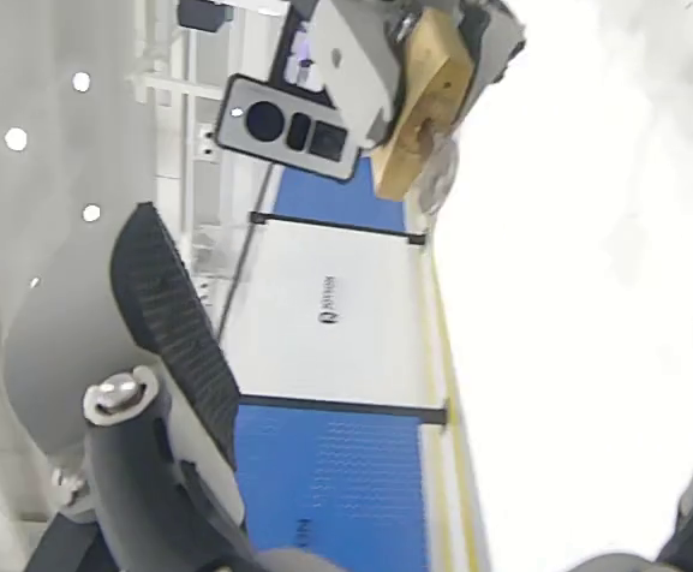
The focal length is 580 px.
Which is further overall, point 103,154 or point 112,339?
point 103,154

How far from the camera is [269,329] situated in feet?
10.149

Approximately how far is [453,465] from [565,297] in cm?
235.3

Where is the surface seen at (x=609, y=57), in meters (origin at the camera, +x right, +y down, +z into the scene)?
(0.178, -0.157, 0.357)

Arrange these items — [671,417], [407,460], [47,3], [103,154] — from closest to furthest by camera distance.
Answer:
[671,417] < [407,460] < [47,3] < [103,154]

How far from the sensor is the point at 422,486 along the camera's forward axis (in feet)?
8.363

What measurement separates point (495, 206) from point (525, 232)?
0.096m

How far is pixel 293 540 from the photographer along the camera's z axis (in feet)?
7.550

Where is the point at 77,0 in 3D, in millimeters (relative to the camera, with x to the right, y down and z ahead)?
(-2193, -2325, 4896)

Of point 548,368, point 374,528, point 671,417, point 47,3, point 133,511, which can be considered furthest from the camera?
point 47,3

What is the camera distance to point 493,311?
1.771 feet

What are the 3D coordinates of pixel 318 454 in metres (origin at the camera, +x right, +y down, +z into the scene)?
(-0.109, 0.713, 2.586)

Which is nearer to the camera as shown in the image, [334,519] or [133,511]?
[133,511]

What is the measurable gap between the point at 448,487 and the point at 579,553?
7.732ft

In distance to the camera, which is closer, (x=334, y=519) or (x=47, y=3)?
(x=334, y=519)

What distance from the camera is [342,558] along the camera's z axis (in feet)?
7.458

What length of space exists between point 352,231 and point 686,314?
11.733ft

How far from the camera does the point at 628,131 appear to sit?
32.3 cm

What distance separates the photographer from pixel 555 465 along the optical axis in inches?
14.79

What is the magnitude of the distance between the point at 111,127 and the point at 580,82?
5.796m

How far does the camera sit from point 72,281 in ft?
0.309

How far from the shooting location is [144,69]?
5.442m

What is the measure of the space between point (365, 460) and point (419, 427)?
32.4 centimetres
